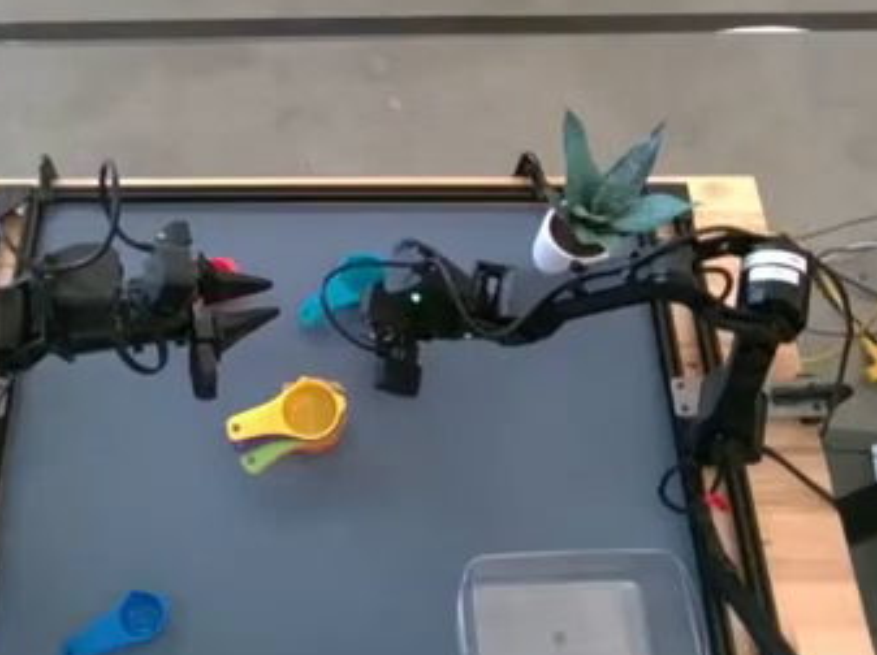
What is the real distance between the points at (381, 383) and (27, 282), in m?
0.408
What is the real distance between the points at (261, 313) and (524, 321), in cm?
26.6
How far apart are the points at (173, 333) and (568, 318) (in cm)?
39.4
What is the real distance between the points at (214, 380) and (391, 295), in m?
0.260
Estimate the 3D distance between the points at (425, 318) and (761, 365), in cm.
34.0
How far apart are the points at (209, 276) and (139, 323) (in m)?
0.088
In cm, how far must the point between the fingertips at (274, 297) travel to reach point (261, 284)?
1.9
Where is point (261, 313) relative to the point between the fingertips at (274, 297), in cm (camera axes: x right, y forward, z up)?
-1.2, -2.3, -1.6
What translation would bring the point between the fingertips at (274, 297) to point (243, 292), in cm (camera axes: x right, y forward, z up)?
-3.2, 0.5, 0.5
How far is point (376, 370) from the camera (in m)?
0.972
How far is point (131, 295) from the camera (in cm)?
79.1
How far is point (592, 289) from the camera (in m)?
0.794
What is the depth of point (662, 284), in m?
0.733
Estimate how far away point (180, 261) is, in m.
0.759
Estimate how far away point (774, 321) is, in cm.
69.5
